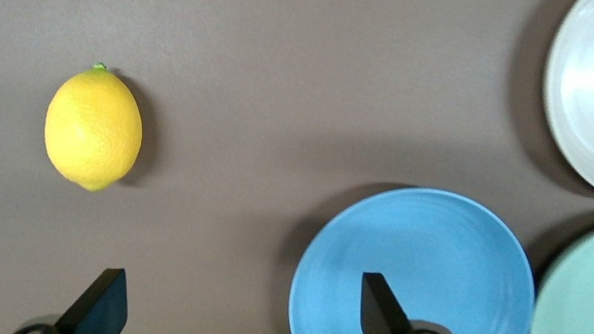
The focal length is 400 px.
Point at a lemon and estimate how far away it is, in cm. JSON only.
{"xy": [94, 128], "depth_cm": 24.7}
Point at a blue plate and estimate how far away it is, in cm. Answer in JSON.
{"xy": [453, 264], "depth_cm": 33.2}
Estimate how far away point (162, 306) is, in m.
0.344
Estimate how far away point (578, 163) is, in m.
0.311
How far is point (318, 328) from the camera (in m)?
0.338
